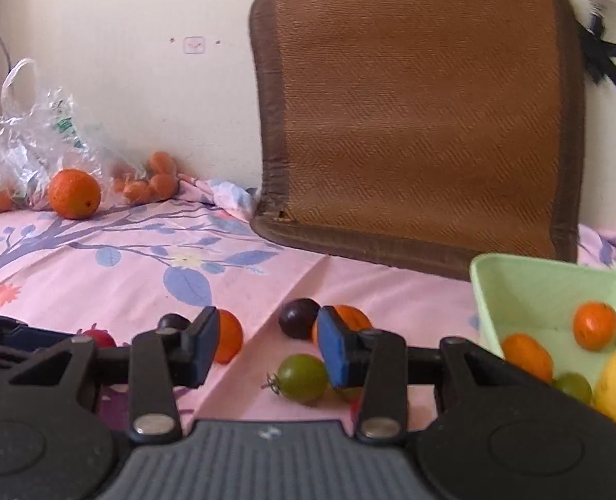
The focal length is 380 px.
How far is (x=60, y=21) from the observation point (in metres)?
0.494

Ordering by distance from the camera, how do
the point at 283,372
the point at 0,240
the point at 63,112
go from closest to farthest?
the point at 283,372, the point at 0,240, the point at 63,112

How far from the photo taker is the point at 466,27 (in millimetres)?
326

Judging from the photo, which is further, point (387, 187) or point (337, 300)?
point (387, 187)

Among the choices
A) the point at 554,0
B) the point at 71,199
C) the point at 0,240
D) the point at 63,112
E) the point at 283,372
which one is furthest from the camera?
the point at 63,112

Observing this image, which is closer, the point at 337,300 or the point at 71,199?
the point at 337,300

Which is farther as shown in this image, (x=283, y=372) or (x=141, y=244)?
(x=141, y=244)

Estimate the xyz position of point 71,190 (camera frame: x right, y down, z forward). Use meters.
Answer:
(-0.278, -0.068, 0.387)

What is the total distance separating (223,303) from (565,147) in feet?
1.234

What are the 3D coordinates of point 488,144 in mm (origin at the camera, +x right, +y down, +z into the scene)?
(194, -107, 364)

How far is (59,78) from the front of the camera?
1.783 feet

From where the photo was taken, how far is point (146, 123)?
0.523 m

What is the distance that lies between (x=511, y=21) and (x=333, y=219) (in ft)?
1.006

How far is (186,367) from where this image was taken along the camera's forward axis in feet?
0.296

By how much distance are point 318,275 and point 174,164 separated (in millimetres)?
312

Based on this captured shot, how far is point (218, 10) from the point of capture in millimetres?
418

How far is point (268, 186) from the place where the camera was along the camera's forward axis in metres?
0.484

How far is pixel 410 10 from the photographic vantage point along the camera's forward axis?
34.0 cm

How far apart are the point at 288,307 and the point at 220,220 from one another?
9.07 inches

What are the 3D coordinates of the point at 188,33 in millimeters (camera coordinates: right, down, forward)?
(-157, -294, 443)

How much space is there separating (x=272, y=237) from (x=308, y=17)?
0.254 m

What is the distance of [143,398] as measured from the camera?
63mm

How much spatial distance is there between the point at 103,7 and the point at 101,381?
63.0 centimetres
